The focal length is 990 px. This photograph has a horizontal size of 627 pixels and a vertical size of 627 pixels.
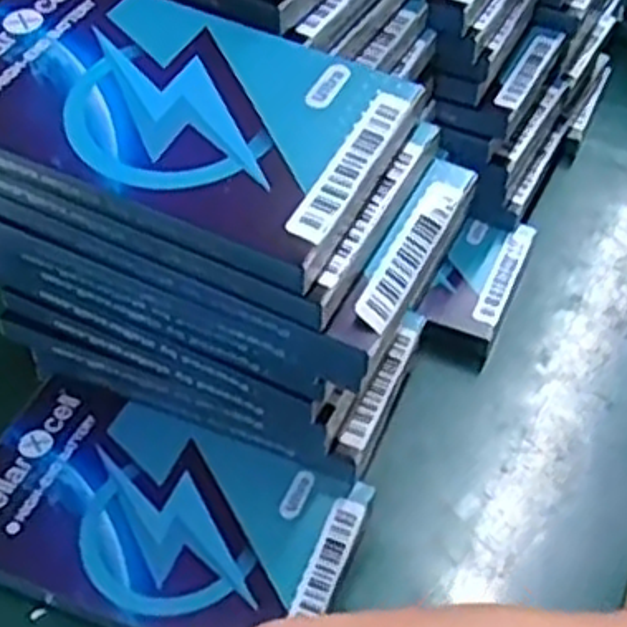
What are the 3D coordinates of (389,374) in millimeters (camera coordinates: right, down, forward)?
(30, 24, 388)

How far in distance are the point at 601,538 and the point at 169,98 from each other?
22.1cm

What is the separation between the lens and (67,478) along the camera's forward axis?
363mm

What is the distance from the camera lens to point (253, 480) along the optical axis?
1.199ft

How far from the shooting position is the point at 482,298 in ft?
1.419

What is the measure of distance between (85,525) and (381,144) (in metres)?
0.170

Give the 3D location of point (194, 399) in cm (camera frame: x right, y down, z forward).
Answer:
(-4.3, 3.1, 36.6)

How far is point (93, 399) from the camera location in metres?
0.386

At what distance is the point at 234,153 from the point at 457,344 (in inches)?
7.25

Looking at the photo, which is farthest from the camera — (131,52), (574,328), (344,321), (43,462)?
(574,328)

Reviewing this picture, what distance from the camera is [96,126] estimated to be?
0.903 feet

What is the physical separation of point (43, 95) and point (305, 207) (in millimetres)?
87

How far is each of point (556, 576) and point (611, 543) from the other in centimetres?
2.6

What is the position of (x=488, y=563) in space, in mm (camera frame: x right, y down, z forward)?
(63, 89, 361)

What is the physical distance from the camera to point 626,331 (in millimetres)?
440

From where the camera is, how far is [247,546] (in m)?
0.348

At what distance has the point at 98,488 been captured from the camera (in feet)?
1.184

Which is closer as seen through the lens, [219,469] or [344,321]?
[344,321]

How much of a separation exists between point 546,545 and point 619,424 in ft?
0.229

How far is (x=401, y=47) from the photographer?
368 millimetres

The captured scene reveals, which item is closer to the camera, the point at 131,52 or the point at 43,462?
the point at 131,52

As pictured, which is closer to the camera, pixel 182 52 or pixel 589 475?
pixel 182 52

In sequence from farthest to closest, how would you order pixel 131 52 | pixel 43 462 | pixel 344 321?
pixel 43 462
pixel 131 52
pixel 344 321
